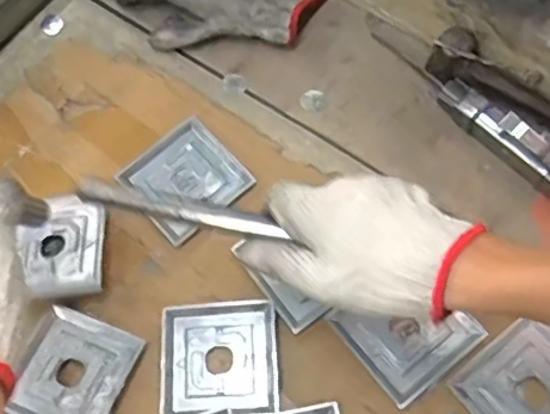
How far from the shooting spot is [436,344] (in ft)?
1.673

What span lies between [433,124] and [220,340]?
26.3cm

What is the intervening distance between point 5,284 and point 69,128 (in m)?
0.259

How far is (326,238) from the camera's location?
0.403 meters

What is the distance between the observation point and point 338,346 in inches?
20.02

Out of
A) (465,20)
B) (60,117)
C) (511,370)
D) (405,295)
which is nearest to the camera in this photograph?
(405,295)

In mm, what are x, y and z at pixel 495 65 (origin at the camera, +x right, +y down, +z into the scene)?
(189, -121, 570)

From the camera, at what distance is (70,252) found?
1.795ft

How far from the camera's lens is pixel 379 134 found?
589mm

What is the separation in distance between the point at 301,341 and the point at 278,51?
0.278m

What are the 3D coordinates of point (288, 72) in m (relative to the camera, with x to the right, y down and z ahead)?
(0.012, -0.126, 0.623)

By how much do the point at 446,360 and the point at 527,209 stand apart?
0.474ft

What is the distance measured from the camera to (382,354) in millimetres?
507

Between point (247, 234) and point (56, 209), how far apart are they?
210mm

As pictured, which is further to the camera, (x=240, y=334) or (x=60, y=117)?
(x=60, y=117)

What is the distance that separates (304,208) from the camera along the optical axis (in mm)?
416

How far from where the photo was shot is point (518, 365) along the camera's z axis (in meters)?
0.493

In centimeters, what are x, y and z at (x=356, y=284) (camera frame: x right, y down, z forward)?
(4.8, 4.6, 39.3)

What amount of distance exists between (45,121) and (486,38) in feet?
1.303

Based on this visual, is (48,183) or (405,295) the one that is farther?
(48,183)

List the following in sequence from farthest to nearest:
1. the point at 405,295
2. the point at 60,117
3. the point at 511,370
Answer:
the point at 60,117
the point at 511,370
the point at 405,295

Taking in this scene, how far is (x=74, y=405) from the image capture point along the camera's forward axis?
0.506m

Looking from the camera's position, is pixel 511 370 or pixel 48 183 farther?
pixel 48 183
